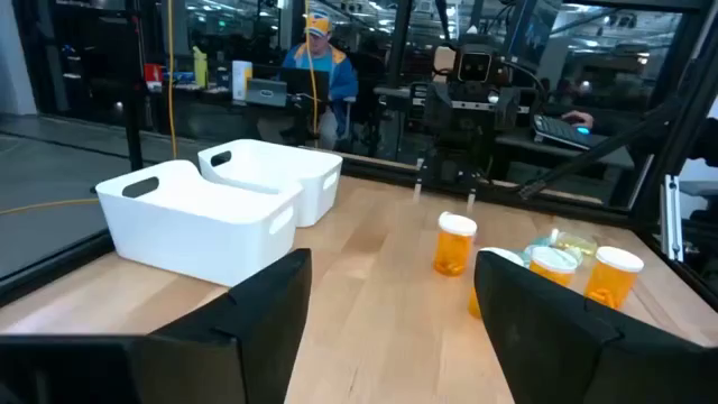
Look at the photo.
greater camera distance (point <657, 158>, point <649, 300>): point <657, 158>
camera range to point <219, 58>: 265 cm
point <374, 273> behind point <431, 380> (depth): 14 cm
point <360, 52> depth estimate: 279 cm
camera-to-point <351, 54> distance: 280 cm
